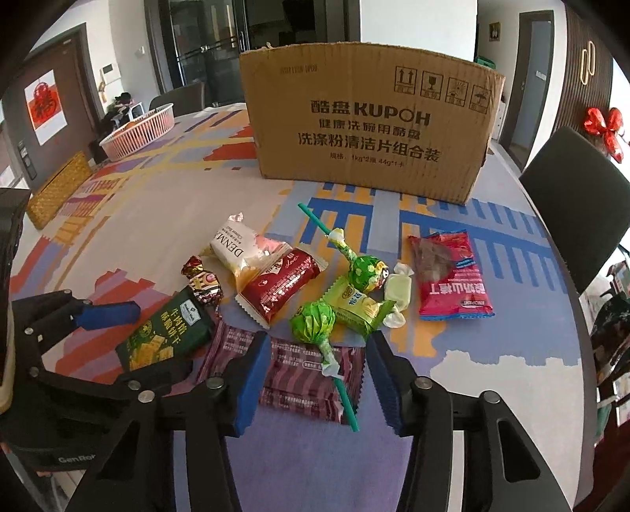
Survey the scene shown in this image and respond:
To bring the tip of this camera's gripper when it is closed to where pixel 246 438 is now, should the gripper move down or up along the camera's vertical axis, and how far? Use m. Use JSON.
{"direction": "down", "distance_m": 0.057}

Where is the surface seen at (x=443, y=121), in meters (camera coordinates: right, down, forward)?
(0.104, -0.124, 0.154)

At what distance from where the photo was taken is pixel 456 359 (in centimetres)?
12.9

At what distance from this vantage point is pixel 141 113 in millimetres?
1354

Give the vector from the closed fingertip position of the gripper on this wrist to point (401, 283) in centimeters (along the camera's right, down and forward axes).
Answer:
(5.4, -2.8, 2.6)

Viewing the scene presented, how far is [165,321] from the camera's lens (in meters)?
0.14

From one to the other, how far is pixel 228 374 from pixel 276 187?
0.706 feet

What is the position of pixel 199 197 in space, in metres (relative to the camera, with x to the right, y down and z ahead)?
(-0.141, -0.088, 0.255)

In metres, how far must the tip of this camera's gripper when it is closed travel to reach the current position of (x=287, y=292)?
0.04

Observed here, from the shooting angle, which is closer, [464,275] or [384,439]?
[384,439]

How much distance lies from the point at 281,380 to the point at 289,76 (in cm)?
22.6

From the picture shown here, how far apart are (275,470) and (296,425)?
0.099 feet

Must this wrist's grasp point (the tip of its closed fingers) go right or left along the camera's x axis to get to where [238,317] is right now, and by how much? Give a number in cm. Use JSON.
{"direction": "left", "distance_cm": 5.6}

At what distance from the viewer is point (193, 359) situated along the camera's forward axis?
0.14 meters

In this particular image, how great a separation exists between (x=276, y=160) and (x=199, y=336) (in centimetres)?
18.9

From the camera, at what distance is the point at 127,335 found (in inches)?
5.81

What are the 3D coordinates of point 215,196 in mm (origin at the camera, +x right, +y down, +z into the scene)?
(-118, -85, 251)

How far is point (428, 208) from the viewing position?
218mm

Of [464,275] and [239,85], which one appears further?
[239,85]

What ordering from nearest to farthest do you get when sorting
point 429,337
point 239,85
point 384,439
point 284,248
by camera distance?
point 384,439, point 429,337, point 284,248, point 239,85

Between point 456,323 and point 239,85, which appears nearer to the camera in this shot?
point 456,323

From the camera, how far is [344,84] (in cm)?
15.4

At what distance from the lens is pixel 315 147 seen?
0.697 ft

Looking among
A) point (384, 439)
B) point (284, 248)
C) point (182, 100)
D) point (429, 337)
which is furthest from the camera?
point (182, 100)

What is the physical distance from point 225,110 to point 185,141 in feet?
0.76

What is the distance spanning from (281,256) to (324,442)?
0.404 feet

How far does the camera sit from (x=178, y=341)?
13.4cm
